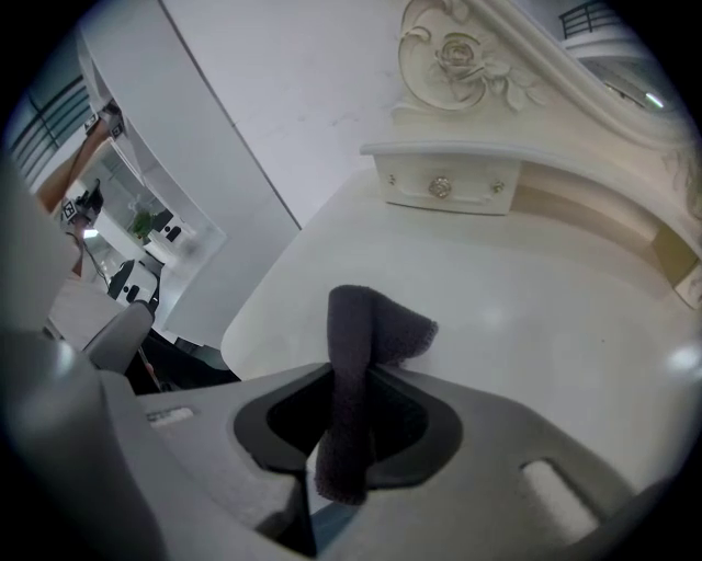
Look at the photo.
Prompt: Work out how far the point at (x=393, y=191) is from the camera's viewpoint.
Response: 21.2cm

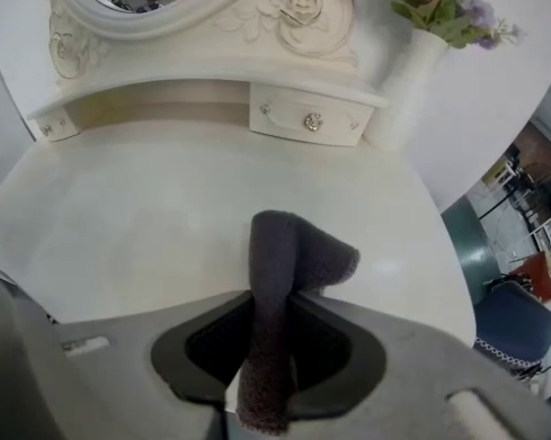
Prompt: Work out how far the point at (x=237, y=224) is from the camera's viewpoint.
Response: 15.8cm

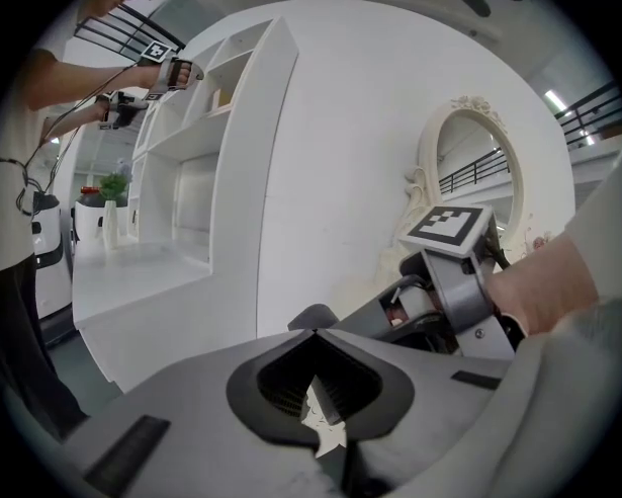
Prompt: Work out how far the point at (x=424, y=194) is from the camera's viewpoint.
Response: 41.8cm

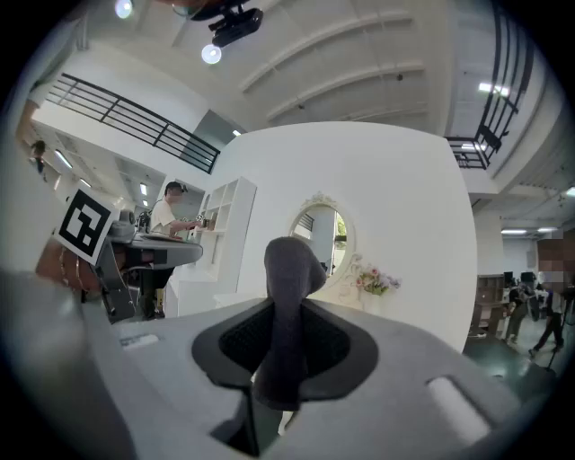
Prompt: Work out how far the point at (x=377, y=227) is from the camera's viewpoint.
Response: 73.1cm

